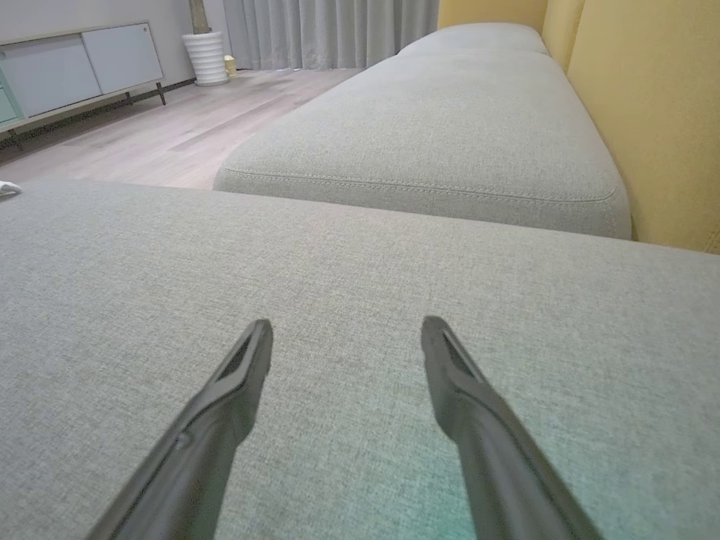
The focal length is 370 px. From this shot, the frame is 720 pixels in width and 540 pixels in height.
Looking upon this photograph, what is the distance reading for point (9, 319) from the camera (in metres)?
0.19

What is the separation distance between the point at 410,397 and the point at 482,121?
0.50m

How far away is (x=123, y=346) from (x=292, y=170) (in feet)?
1.22

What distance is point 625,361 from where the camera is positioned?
0.16 m

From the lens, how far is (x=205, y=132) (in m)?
1.96

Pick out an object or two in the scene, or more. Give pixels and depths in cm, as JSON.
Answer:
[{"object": "pale green sideboard", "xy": [10, 75], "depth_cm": 168.3}, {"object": "white ribbed planter", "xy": [206, 57], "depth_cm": 304.8}]

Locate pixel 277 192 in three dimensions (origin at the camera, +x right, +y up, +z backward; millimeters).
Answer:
(-111, 104, -503)

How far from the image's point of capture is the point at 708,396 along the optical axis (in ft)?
0.48

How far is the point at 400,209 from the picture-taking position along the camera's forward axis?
1.511 ft

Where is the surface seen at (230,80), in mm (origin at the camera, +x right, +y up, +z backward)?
(-1146, 1672, -3325)

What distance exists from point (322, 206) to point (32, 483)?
0.26 m

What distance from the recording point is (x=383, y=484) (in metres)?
0.12

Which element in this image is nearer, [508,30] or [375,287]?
[375,287]

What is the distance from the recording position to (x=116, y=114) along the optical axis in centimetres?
246.2

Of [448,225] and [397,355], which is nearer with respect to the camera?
[397,355]

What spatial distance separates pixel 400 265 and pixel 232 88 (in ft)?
10.64

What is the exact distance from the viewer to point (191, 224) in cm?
29.1

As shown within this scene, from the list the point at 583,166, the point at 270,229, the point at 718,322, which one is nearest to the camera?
the point at 718,322
